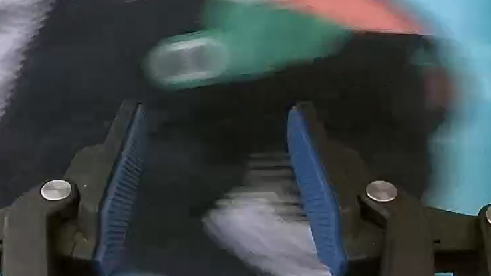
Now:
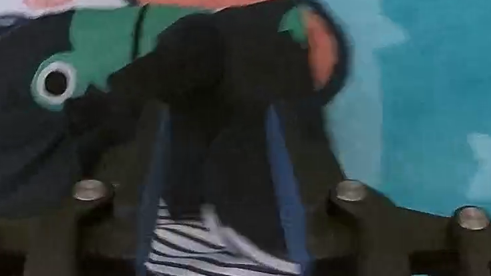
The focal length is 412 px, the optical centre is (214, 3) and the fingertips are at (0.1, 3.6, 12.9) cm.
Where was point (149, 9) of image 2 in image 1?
[284, 12]
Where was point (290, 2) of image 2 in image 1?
[416, 39]
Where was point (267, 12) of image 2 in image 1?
[393, 43]
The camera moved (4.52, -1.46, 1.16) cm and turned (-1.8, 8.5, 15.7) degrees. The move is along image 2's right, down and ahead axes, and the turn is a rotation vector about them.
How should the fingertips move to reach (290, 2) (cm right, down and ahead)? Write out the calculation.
Match in image 1: (416, 39)
Lens distortion: too large to triangulate
Depth ~ 20.8 cm
Right of the camera = (x - centre x) * depth / focal length = (290 - 214) * 20.8 / 412 = 3.8 cm
Down from the camera = (y - centre y) * depth / focal length = (2 - 3) * 20.8 / 412 = -0.1 cm
Offset = (right, down, depth) - fingertips = (3.8, -0.1, 20.8) - (0.1, 3.6, 12.9) = (3.7, -3.7, 7.9) cm
Between the fingers? no
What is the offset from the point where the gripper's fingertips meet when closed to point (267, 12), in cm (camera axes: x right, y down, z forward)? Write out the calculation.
Match in image 1: (393, 43)
Lens distortion: too large to triangulate
Depth ~ 20.1 cm
Right of the camera = (x - centre x) * depth / focal length = (267 - 214) * 20.1 / 412 = 2.6 cm
Down from the camera = (y - centre y) * depth / focal length = (12 - 3) * 20.1 / 412 = 0.4 cm
Offset = (right, down, depth) - fingertips = (2.6, 0.4, 20.1) - (0.1, 3.6, 12.9) = (2.5, -3.2, 7.2) cm
Between the fingers? no
